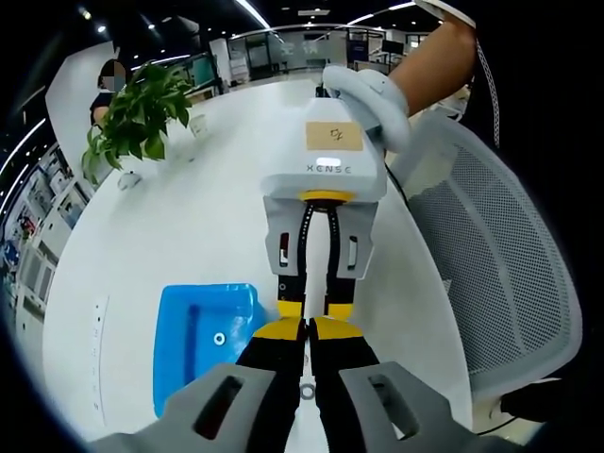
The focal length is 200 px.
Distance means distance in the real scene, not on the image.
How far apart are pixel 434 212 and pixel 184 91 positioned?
0.647m

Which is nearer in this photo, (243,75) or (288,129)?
(288,129)

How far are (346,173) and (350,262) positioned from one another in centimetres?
9.0

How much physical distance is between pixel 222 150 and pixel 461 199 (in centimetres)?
57.5

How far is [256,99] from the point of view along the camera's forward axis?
0.898 metres

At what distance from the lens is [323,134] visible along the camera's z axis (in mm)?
83

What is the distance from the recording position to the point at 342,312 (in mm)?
153

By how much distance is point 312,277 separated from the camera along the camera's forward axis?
0.797ft

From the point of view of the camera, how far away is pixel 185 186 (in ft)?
1.336

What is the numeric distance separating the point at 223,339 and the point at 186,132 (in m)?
0.864

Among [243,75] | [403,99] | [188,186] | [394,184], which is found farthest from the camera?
[243,75]

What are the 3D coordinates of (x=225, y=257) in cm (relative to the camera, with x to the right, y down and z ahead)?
(-11.8, 4.3, 27.2)

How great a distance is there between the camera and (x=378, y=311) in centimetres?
20.6

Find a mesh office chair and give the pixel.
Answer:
(491,255)

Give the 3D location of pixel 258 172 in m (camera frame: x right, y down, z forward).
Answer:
(-0.102, -0.117, 0.404)

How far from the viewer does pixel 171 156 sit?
0.550 meters

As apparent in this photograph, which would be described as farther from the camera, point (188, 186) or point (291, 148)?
point (188, 186)

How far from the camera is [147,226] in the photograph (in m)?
0.335
